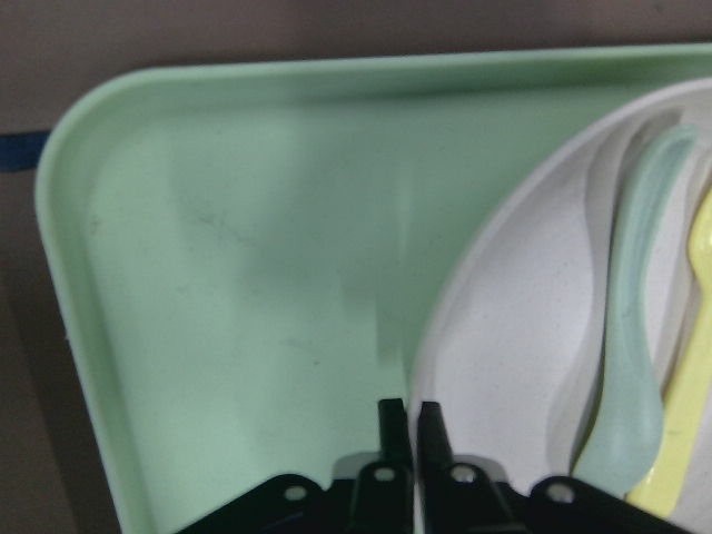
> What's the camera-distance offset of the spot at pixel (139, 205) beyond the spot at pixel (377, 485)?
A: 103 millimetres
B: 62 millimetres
B
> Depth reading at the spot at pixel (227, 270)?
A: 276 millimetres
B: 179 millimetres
B
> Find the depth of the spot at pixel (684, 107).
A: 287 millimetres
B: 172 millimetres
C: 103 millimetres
B
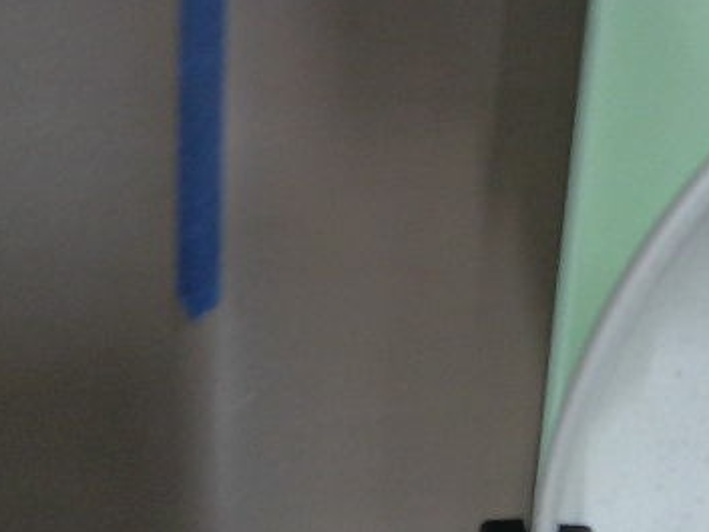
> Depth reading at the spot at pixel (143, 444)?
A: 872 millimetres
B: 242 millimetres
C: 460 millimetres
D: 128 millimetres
B
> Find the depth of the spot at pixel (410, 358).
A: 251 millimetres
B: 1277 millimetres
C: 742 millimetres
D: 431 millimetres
A
